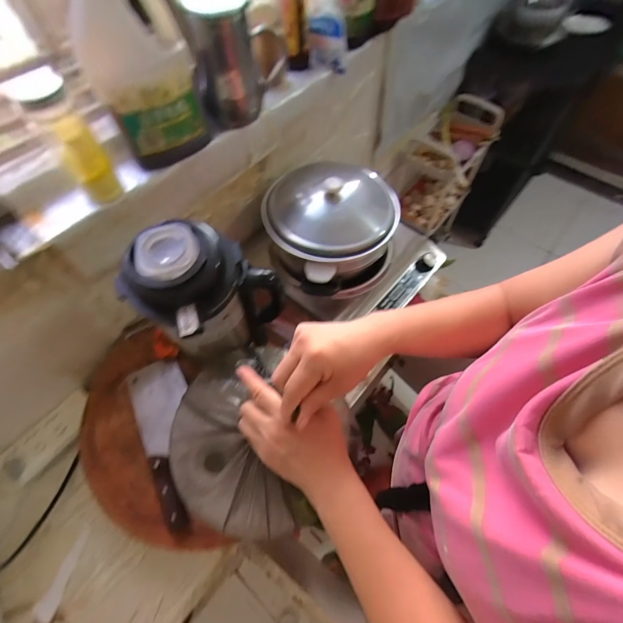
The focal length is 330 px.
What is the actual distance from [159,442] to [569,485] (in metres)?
0.567

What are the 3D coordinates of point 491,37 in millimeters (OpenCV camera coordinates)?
(654, -999, 1193)

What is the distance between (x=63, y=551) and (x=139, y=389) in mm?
283

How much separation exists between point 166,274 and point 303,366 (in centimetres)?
20.3

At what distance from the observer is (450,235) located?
5.345ft

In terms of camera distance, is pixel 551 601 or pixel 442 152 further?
pixel 442 152

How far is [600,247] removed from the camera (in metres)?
0.299

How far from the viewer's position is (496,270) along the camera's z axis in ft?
5.791

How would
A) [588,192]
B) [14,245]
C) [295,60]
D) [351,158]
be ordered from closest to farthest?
1. [14,245]
2. [295,60]
3. [351,158]
4. [588,192]

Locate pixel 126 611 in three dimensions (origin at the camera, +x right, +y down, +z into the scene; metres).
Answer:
(-0.288, 0.468, 0.510)

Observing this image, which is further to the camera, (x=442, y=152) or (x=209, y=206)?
(x=442, y=152)

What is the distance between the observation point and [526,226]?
1689mm

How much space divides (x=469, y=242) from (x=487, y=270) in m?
0.206

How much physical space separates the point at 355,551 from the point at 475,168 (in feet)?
4.366

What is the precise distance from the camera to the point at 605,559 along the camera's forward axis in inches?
6.81

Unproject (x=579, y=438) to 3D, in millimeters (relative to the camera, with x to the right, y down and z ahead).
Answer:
(182, 86, 223)

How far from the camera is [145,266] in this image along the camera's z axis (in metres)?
0.379

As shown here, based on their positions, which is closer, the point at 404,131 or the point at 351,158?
the point at 351,158

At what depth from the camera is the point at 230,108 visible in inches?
22.66

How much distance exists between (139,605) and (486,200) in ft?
5.874

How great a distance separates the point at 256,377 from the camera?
1.203 feet

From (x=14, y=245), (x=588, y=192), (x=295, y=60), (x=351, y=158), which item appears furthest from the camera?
(x=588, y=192)

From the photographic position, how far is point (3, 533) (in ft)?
1.842
